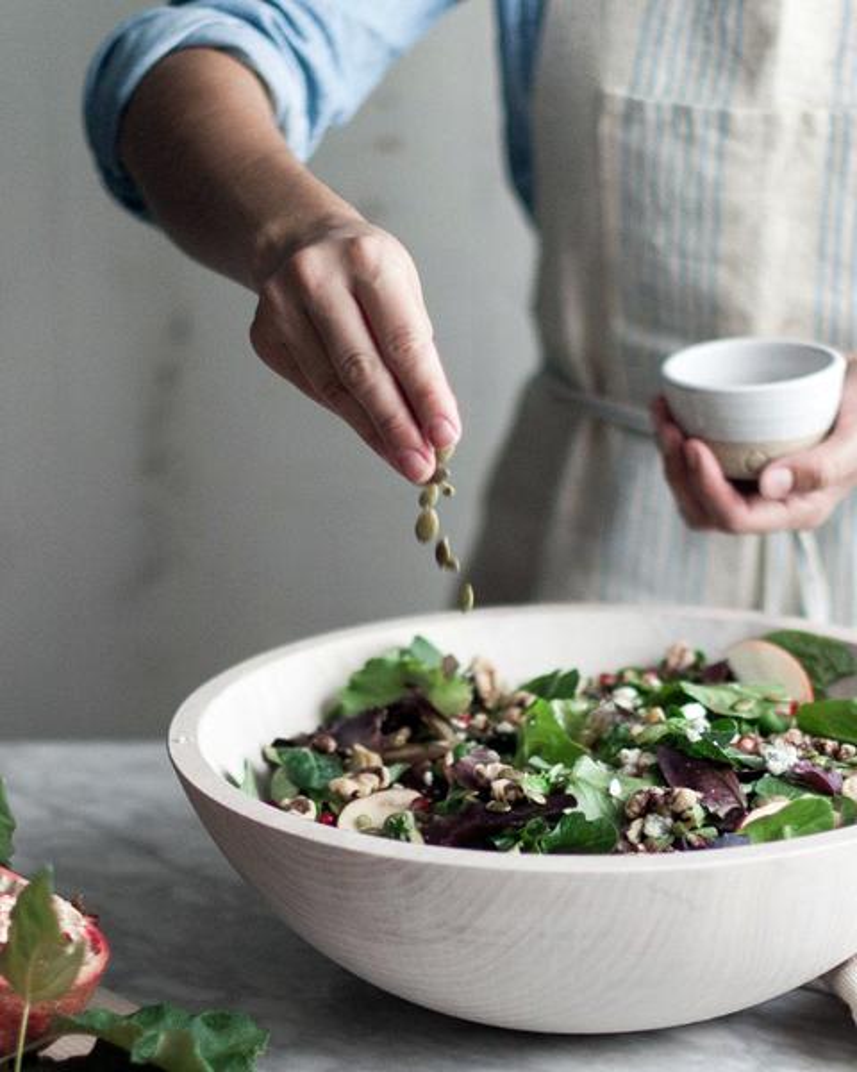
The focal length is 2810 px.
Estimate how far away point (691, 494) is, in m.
1.598
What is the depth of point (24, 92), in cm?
231.8
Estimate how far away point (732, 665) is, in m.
1.475
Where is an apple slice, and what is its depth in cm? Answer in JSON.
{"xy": [770, 669], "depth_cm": 145.7}
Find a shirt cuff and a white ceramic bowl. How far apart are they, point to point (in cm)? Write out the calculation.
Shirt cuff: pixel (154, 49), depth ≈ 165.8 cm
White ceramic bowl: pixel (754, 397), depth ≈ 152.7 cm
Difference across the image ≈ 40.0 cm
Depth difference = 165.8 - 152.7 = 13.1 cm
Straight-line distance = sqrt(difference across the image^2 + depth difference^2) = sqrt(40.0^2 + 13.1^2) = 42.1 cm
